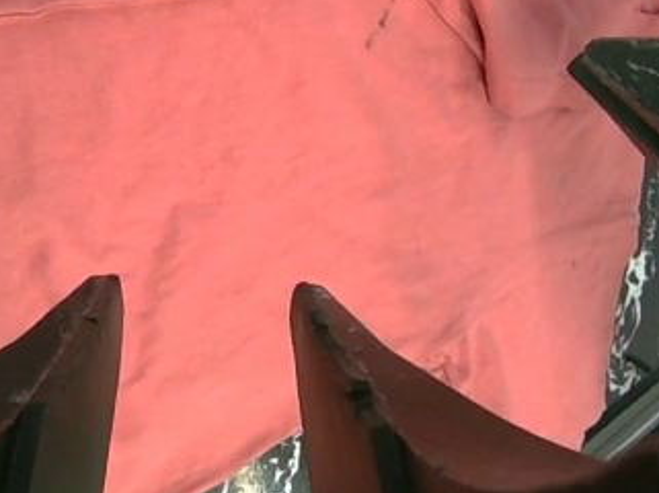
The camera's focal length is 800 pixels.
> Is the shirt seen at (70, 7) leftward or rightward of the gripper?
left
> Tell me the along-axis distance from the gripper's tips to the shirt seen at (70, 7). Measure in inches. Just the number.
6.1
